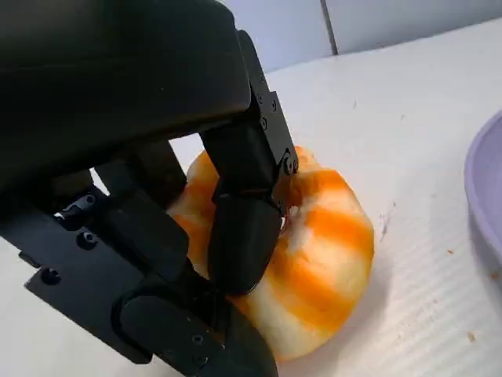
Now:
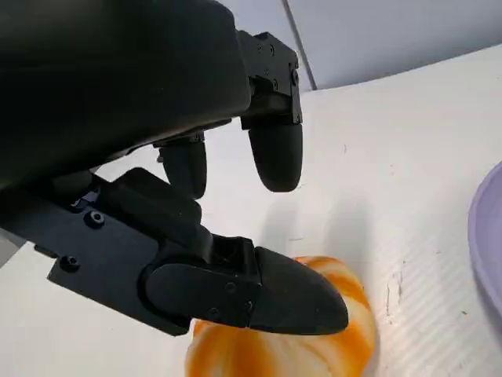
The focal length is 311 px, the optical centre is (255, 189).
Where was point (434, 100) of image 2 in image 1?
[458, 59]
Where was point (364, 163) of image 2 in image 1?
[371, 117]
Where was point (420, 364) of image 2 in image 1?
[391, 299]
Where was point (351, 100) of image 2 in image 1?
[370, 62]
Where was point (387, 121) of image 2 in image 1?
[404, 79]
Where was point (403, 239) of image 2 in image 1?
[398, 185]
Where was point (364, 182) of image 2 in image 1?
[367, 134]
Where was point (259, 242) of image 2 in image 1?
hidden
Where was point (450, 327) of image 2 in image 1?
[432, 266]
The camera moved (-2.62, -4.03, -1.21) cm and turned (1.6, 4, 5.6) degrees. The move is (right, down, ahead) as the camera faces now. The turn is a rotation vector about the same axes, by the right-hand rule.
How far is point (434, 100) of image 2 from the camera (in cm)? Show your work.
Match in image 1: (458, 59)
Lens distortion: small
With the camera's turn undone = (458, 59) rotated by (-1.6, -4, -5.6) degrees = (414, 57)
Shift in y = 57 - 100 = -43 px
Pixels from centre = 57 - 189 = -132 px
Depth = (focal length * move down - pixels from centre * move ahead) / shift = (311 * (-4.03) - (-132) * (-1.21)) / (-43) = (-1253.33 - 159.72) / (-43) = -1413.05 / (-43) = 32.9 cm
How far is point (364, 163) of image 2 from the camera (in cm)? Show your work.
Match in image 1: (371, 117)
Lens distortion: small
With the camera's turn undone = (371, 117) rotated by (-1.6, -4, -5.6) degrees = (339, 118)
Shift in y = 118 - 163 = -45 px
Pixels from centre = 118 - 189 = -71 px
Depth = (focal length * move down - pixels from centre * move ahead) / shift = (311 * (-4.03) - (-71) * (-1.21)) / (-45) = (-1253.33 - 85.91) / (-45) = -1339.24 / (-45) = 29.8 cm
